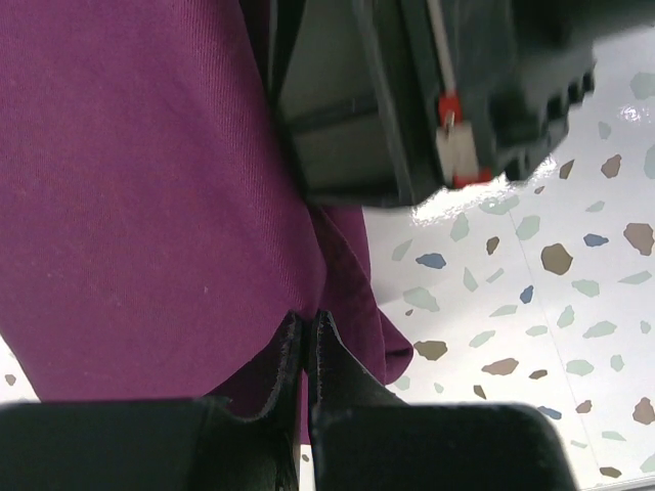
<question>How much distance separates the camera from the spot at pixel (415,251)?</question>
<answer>The spot at pixel (415,251) sits about 8.6 in away.</answer>
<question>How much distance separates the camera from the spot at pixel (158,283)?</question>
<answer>The spot at pixel (158,283) sits about 8.0 in away.</answer>
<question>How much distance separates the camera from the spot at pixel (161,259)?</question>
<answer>The spot at pixel (161,259) sits about 7.8 in away.</answer>
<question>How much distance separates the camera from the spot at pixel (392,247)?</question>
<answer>The spot at pixel (392,247) sits about 8.6 in away.</answer>
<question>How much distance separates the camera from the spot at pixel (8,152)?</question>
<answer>The spot at pixel (8,152) sits about 7.4 in away.</answer>
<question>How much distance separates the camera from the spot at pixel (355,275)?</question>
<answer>The spot at pixel (355,275) sits about 6.6 in away.</answer>
